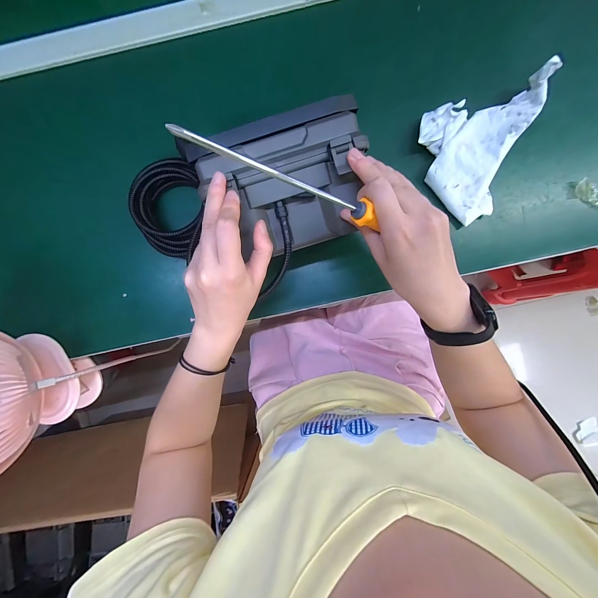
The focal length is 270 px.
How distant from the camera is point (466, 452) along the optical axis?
0.763 ft

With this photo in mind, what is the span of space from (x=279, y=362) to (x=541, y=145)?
503 millimetres

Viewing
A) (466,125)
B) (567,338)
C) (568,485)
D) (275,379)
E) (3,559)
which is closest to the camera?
(568,485)

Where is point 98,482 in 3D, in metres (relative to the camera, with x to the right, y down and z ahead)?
(-0.523, 0.478, 0.694)

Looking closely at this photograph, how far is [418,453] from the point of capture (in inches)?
8.79

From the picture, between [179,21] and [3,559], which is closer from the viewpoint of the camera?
[179,21]

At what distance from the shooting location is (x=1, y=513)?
1.866 feet

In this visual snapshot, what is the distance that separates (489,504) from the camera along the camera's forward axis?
0.189 meters

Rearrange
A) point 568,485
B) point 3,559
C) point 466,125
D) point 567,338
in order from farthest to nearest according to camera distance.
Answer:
point 567,338, point 3,559, point 466,125, point 568,485

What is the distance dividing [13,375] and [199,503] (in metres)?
0.239

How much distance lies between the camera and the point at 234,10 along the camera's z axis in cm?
36.2

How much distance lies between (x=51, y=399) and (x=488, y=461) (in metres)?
0.520

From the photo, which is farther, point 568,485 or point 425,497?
point 568,485

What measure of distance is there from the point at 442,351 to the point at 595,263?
0.657 metres

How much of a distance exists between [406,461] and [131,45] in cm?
60.0

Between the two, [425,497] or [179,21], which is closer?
[425,497]

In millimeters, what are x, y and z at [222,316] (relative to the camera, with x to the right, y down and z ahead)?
(-75, 17, 260)

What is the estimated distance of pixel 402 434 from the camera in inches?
9.61

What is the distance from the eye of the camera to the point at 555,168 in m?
0.361

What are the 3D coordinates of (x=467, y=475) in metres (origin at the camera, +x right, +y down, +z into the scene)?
(0.132, 0.138, 0.209)

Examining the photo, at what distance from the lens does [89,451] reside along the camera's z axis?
2.297ft

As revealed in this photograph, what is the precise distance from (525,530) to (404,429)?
0.311 feet

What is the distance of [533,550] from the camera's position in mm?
162
